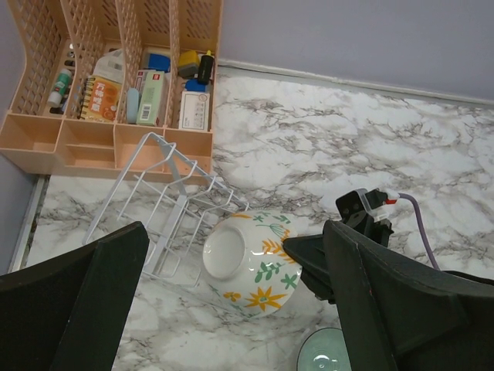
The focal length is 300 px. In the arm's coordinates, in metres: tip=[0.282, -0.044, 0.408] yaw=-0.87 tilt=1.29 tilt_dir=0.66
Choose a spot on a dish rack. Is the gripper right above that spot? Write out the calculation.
Dish rack: pixel (166, 205)
Where the gripper would land: (213, 273)
Error right in the image ≈ -0.078 m
Error up in the image ≈ 0.153 m
Image right, in the arm's axes = (cos(yaw), sin(yaw)) = (cos(-0.87), sin(-0.87)) = (0.645, -0.764)
Image up, in the arm's axes = (-sin(yaw), cos(yaw)) = (0.764, 0.645)
Move = error right × image right + error up × image up = -0.078 × (0.645, -0.764) + 0.153 × (0.764, 0.645) = (0.067, 0.158) m
Target = tip + move = (0.282, -0.044) + (0.067, 0.158) = (0.349, 0.114) m
Distance to move = √(0.067² + 0.158²) = 0.172 m
Lined up (within 0.02 m)? 0.172 ≥ 0.02, so no
